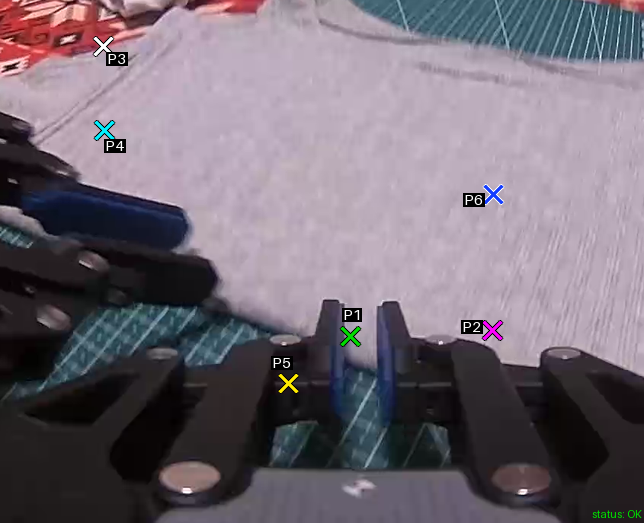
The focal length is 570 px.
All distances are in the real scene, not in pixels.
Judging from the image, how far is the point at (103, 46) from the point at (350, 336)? Roughly 29.8 cm.
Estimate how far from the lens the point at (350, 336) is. Roughly 18.1 cm.
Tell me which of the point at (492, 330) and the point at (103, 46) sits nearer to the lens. The point at (492, 330).
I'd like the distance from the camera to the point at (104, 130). Roughly 27.1 cm.
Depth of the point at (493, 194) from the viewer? Roughly 21.8 cm.
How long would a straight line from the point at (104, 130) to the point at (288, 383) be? Roughly 22.6 cm.
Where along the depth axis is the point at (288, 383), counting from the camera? Roughly 9.2 cm.
